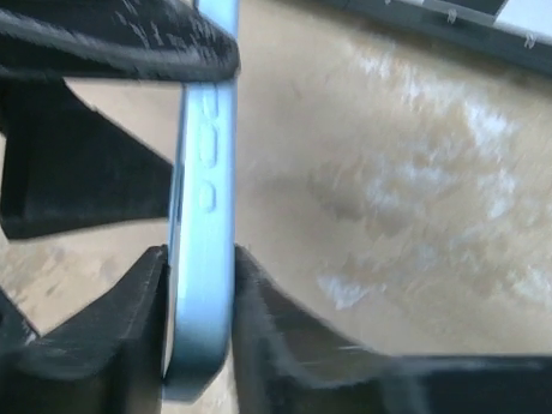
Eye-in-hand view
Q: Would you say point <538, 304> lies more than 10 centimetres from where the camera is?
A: Yes
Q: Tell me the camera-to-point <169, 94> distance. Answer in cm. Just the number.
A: 35.1
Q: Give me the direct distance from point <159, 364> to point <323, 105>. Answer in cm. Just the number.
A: 20.9
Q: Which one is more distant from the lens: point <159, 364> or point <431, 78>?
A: point <431, 78>
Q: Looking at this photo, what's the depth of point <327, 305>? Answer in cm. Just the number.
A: 26.6
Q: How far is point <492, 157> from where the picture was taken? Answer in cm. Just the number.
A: 24.7
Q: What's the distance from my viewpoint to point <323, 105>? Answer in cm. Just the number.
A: 29.3
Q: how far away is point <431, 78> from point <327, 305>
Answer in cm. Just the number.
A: 12.3
